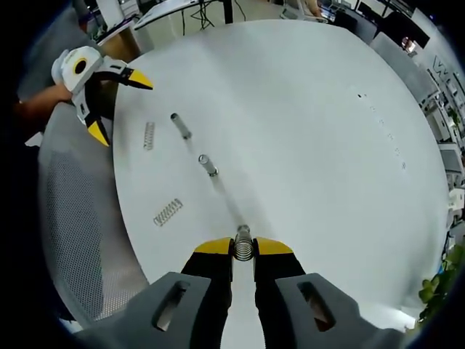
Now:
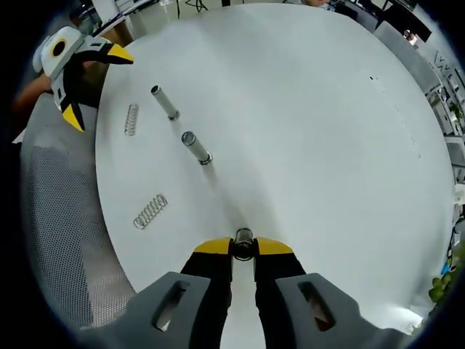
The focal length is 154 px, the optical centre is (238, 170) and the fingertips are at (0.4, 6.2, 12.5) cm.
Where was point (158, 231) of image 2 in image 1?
[174, 228]
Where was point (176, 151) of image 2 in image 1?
[189, 165]
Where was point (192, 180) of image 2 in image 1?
[203, 190]
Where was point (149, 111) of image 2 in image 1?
[164, 129]
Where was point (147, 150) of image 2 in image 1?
[165, 163]
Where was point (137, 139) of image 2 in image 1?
[154, 153]
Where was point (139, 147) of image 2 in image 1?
[156, 160]
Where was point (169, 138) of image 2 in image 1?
[183, 154]
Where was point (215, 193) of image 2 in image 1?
[221, 199]
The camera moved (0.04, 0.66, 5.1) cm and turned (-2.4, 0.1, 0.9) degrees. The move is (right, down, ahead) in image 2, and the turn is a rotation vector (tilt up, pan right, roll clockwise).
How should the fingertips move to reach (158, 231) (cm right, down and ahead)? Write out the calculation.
Same point in image 1: (174, 228)
Lens distortion: too large to triangulate
Depth ≈ 14.9 cm
Right of the camera ≈ -9.1 cm
Down from the camera ≈ 7.0 cm
From the fingertips = (right, down, depth) − fingertips = (-9.1, 7.0, 14.9) − (0.4, 6.2, 12.5) = (-9.5, 0.8, 2.4) cm
Between the fingers? no
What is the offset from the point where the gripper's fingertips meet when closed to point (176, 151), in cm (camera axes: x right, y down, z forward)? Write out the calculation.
Same point in image 1: (189, 165)
Lens distortion: too large to triangulate
Depth ≈ 17.0 cm
Right of the camera ≈ -7.3 cm
Down from the camera ≈ -2.3 cm
From the fingertips = (right, down, depth) − fingertips = (-7.3, -2.3, 17.0) − (0.4, 6.2, 12.5) = (-7.7, -8.5, 4.5) cm
Between the fingers? no
